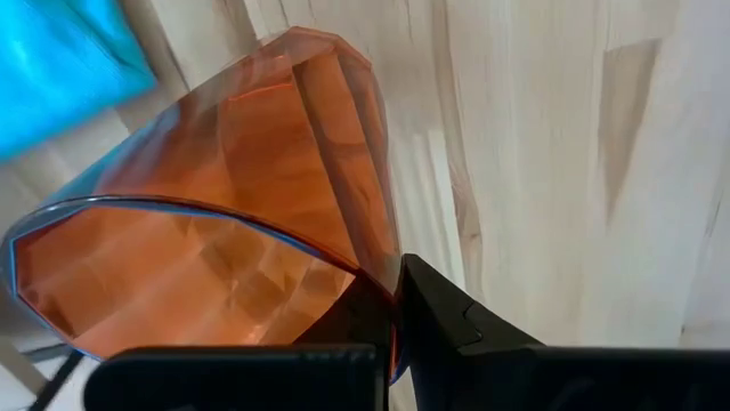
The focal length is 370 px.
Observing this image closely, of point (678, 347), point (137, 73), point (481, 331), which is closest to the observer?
point (481, 331)

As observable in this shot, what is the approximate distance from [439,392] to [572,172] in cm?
24.1

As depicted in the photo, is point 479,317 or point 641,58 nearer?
point 479,317

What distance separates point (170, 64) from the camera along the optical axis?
0.195 metres

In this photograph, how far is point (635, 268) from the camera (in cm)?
31.4

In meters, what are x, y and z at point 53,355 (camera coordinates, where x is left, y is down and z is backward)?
(0.248, 0.116, -0.288)

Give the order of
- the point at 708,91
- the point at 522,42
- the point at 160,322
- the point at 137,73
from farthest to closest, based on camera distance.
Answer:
1. the point at 708,91
2. the point at 522,42
3. the point at 137,73
4. the point at 160,322

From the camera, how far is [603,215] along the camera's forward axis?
0.282 metres

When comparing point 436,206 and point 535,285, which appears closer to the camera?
point 436,206

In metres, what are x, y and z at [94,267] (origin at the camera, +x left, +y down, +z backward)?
(0.085, 0.018, -0.114)

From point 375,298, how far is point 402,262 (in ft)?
0.080

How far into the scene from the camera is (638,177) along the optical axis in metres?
0.267

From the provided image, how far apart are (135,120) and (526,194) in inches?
10.15

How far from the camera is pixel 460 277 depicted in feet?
1.005

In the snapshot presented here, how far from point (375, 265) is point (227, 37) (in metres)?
0.163

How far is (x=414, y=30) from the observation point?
20.6 centimetres

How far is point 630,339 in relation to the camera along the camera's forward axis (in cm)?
36.2

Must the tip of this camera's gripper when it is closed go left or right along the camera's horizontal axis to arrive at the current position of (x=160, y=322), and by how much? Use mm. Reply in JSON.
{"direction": "left", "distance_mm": 79}

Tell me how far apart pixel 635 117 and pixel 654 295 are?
0.185m

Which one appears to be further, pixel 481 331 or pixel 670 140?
pixel 670 140

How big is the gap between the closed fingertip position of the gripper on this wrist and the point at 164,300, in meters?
0.081

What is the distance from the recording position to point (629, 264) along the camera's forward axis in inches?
12.24

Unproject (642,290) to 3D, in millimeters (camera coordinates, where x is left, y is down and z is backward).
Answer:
(-247, 73, -328)

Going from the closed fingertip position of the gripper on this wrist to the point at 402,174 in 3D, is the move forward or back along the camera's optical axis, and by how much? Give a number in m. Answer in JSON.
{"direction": "forward", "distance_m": 0.143}

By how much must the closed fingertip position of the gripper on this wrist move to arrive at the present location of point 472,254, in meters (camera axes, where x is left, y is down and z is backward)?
(-0.074, 0.017, -0.184)

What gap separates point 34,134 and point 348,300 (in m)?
0.214

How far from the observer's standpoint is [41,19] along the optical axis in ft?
0.552
